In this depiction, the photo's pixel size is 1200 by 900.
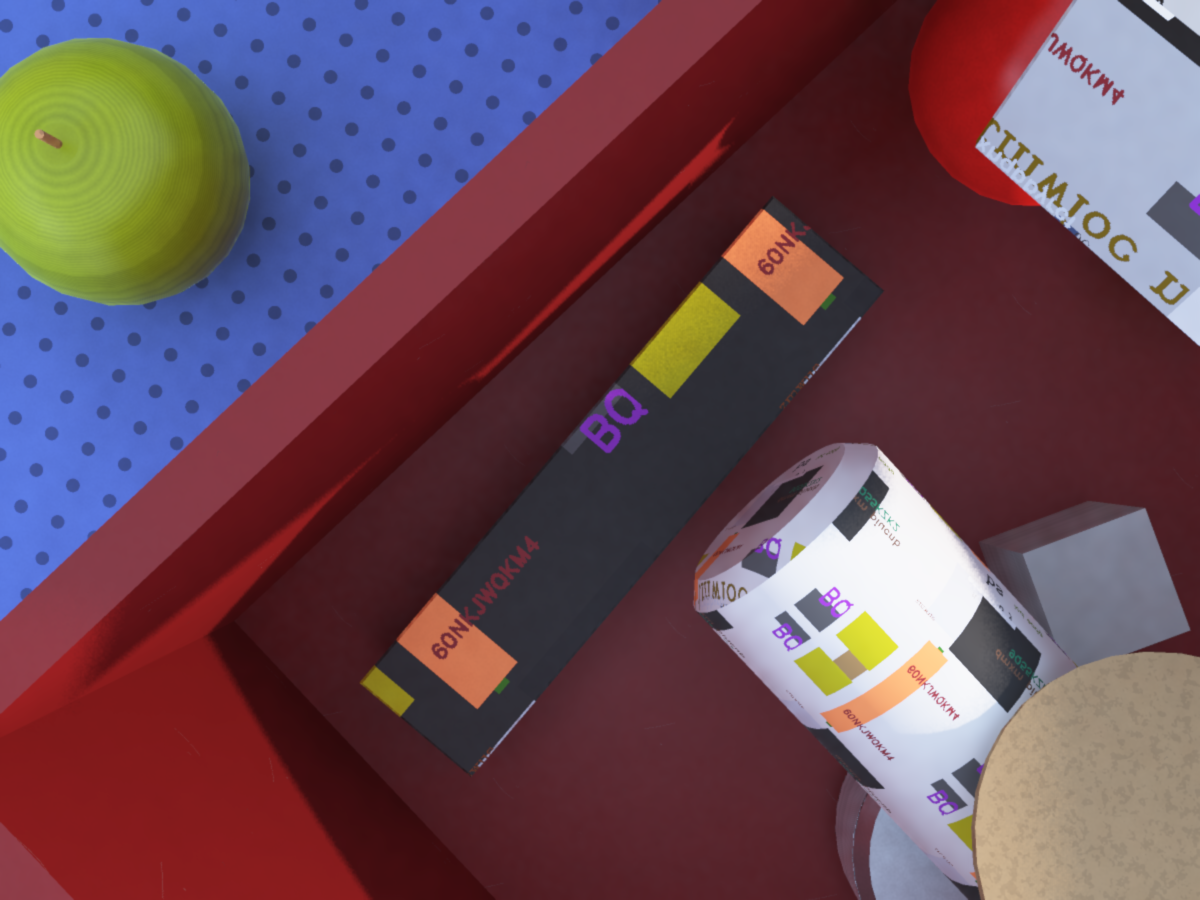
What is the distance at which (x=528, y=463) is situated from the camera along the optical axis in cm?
37.9

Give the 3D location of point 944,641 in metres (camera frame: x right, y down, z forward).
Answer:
(0.084, 0.047, 0.275)

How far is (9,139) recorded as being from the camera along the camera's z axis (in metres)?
0.31

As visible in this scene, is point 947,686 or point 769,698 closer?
point 947,686

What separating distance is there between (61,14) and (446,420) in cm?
19.0

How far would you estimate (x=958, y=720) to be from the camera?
27.5 centimetres

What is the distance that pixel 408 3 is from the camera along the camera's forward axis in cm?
38.0

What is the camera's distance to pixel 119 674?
0.930 ft

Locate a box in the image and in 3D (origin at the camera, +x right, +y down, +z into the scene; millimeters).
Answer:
(622,486), at (7, 11, 340)

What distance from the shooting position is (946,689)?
27.5 centimetres

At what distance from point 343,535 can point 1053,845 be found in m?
0.23

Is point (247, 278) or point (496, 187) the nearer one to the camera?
point (496, 187)

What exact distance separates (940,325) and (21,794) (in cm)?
29.8

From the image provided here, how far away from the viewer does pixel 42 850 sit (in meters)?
0.22

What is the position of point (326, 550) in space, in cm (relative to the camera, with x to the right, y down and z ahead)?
(-9.2, 3.4, 37.9)

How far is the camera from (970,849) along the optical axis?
0.29 metres

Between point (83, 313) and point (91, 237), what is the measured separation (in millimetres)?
75

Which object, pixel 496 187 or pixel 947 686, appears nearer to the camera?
pixel 496 187
